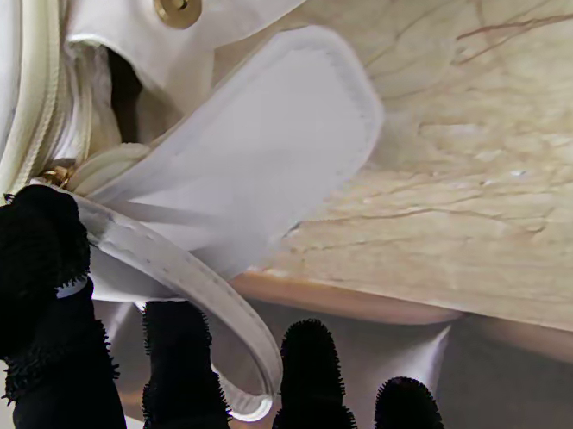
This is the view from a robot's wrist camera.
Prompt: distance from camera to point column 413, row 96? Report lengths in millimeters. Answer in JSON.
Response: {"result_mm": 221}

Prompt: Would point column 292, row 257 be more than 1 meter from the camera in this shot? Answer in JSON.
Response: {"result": false}

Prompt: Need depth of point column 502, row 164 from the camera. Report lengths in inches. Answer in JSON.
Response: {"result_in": 10}

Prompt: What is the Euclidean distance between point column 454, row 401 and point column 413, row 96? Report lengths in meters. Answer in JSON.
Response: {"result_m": 0.35}

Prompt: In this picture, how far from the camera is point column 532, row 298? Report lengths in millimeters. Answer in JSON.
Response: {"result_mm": 412}

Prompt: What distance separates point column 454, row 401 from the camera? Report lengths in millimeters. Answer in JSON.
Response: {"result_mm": 461}

